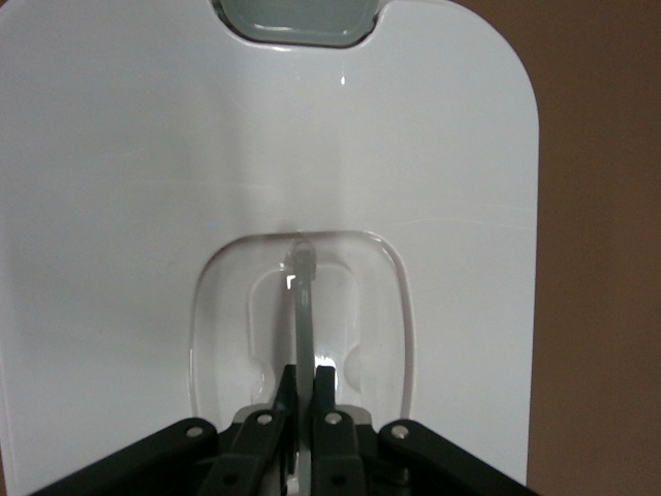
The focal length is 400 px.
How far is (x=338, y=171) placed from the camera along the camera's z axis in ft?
0.54

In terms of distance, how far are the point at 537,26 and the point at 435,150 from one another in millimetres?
264

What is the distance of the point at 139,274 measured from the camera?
0.15m

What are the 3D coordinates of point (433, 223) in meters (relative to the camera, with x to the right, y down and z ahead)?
(0.044, -0.013, 0.178)

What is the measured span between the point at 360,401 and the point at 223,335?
0.228 feet

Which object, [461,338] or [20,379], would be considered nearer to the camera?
[20,379]

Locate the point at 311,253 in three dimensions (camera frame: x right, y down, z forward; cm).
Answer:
(-0.9, 0.1, 16.9)

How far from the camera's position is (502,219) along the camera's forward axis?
186mm

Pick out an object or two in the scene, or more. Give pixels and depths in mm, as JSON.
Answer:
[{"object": "grey clip", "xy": [301, 20], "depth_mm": 152}, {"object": "handle", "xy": [303, 311], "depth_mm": 161}, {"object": "lid", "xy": [155, 155], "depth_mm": 150}]

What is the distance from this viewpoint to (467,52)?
17.2cm

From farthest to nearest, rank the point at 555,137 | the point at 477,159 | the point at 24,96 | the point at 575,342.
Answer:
the point at 575,342
the point at 555,137
the point at 477,159
the point at 24,96

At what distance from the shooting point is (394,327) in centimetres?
18.3

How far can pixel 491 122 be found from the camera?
17.9 centimetres

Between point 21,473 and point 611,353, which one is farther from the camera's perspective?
point 611,353

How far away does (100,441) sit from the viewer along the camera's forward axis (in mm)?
159

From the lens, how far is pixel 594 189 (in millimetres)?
376

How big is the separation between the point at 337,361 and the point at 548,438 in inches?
13.14
